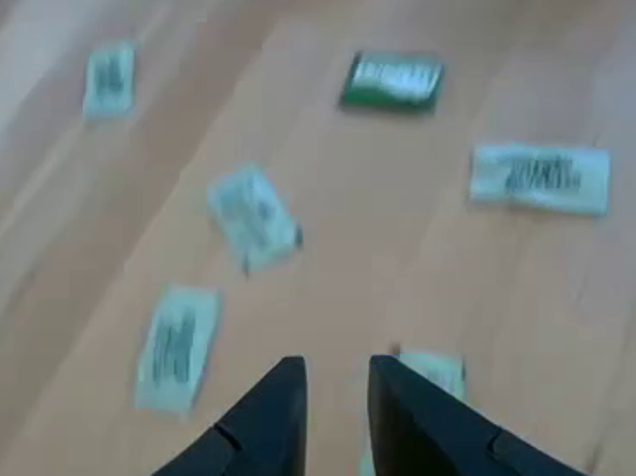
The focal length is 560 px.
To crop this photo so the thin paper packet at 259,226 stays in but the pale green packet at 547,176 is cut off, which side should I trim from, right or left?
=> right
Slicing the image top to bottom at a point between the pale green packet at 547,176 and the thin paper packet at 259,226, would the thin paper packet at 259,226 be in the left or right half?
=> left
